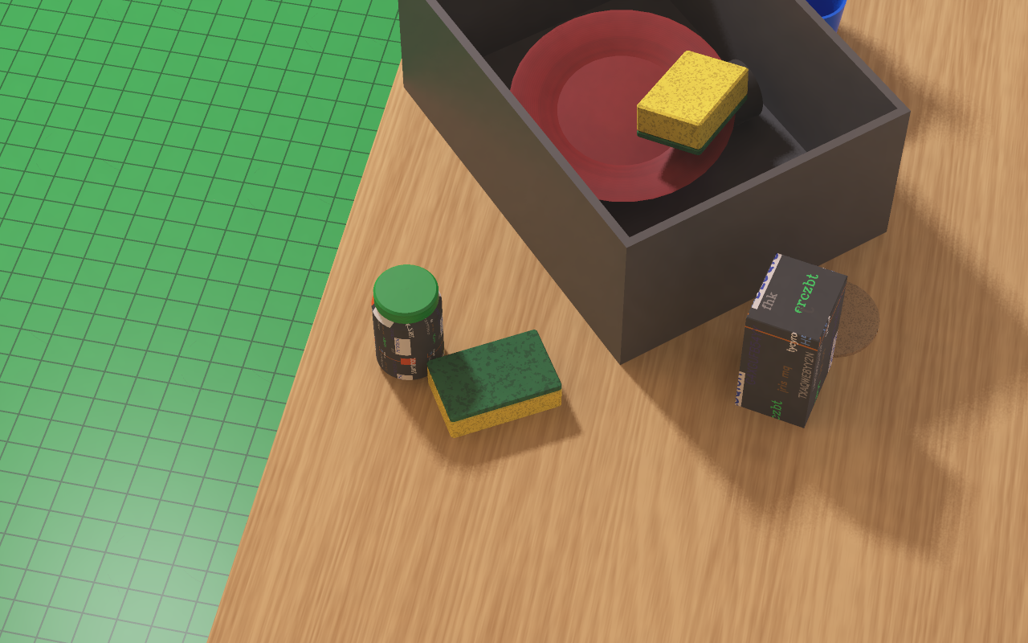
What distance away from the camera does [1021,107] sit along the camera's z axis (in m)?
2.252

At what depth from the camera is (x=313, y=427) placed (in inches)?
79.78

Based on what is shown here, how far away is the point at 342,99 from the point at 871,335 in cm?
150.1

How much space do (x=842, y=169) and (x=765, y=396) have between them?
0.703 feet

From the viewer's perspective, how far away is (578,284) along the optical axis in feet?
6.794

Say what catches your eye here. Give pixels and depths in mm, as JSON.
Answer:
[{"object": "sponge", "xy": [692, 102], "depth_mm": 2082}]

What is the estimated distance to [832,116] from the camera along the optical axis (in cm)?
213.7

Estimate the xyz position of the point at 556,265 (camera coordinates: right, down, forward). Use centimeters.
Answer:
(3.9, -5.2, 210.2)

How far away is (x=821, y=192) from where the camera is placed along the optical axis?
2040 millimetres

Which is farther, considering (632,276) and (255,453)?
(255,453)

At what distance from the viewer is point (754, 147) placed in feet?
7.278

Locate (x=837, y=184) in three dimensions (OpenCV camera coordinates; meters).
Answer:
(0.290, -0.123, 2.044)

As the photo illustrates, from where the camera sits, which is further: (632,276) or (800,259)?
(800,259)

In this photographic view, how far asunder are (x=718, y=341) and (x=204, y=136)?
1.476 meters

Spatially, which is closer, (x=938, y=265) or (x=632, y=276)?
(x=632, y=276)

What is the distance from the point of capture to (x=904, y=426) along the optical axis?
2024 millimetres

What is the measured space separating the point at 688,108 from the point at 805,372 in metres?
0.281

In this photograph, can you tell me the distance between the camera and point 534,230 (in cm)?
211.3
